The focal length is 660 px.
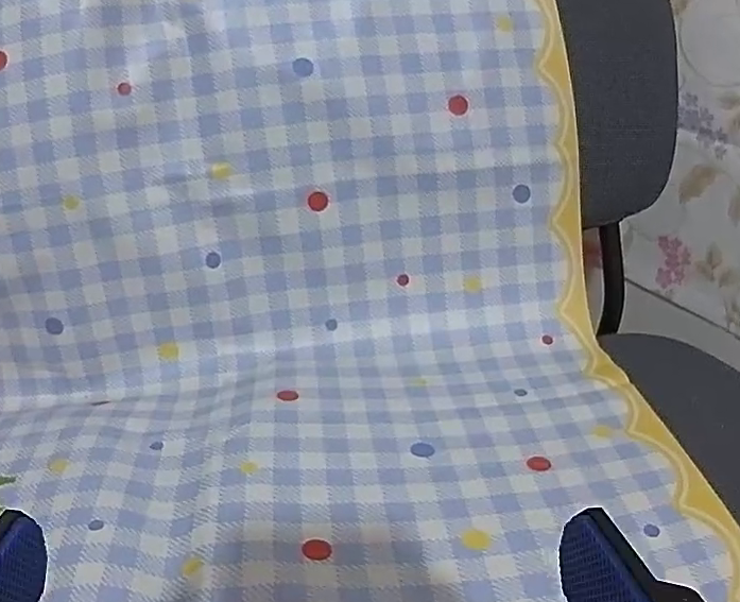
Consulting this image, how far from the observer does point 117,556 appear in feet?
0.994

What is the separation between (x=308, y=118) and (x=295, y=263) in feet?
0.362

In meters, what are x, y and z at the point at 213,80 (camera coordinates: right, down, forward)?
(-0.109, -0.160, 0.443)

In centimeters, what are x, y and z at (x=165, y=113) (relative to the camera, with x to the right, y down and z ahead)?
(-14.4, -13.6, 43.9)

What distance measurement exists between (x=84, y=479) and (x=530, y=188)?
1.274 feet

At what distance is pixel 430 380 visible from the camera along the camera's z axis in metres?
0.479

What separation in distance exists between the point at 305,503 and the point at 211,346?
19.3 cm

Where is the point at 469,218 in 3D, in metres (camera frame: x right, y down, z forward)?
(0.078, -0.065, 0.507)

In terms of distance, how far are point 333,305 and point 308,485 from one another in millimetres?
182

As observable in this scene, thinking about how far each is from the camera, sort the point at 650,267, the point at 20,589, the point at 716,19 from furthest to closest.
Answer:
the point at 650,267 → the point at 716,19 → the point at 20,589

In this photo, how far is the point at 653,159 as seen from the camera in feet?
1.684

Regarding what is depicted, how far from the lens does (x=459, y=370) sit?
0.493m

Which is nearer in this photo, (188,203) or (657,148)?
(188,203)

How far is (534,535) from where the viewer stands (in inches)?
13.08

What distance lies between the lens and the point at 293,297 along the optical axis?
0.504 meters

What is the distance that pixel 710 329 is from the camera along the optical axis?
63.6 cm

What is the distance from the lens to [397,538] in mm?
329

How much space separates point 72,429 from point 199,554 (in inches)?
6.49

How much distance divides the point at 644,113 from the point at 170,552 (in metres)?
0.482

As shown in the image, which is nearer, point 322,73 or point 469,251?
point 322,73

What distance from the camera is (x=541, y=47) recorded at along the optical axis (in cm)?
47.9

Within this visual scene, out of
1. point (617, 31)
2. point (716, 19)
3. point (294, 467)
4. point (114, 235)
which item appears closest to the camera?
point (294, 467)

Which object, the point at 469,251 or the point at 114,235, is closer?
the point at 114,235
